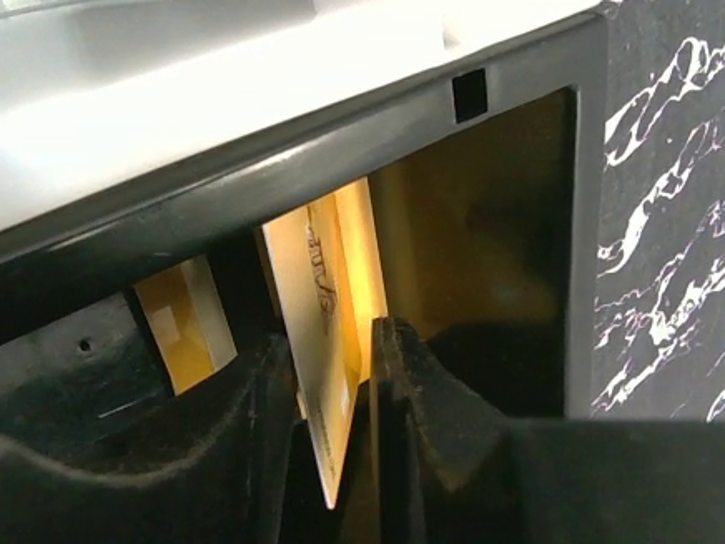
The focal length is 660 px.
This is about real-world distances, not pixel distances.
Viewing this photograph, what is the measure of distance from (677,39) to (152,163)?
0.265 meters

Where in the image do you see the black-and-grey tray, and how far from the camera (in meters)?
(251, 163), 0.077 meters

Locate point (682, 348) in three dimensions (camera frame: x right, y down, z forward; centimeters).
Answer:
(18.9, 4.5, 38.3)

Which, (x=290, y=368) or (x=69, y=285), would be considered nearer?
(x=69, y=285)

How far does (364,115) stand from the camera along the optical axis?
8.4cm

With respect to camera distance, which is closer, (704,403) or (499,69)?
(499,69)

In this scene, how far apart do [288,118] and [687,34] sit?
0.256 metres

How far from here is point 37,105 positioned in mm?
63

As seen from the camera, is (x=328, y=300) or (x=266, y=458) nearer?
(x=266, y=458)

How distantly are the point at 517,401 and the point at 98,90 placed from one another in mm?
128

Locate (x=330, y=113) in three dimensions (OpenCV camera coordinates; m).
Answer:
(-0.004, -0.020, 0.082)

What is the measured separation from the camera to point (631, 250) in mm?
304

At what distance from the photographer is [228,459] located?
80 mm

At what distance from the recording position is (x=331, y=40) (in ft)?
0.255

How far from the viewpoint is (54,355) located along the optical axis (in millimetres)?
151

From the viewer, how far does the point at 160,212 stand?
0.072 metres

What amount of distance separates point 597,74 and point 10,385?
0.138 metres

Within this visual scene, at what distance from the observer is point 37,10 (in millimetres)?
124

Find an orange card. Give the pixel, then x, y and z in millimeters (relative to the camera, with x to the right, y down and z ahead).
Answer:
[318, 296], at (-10, 5, 146)
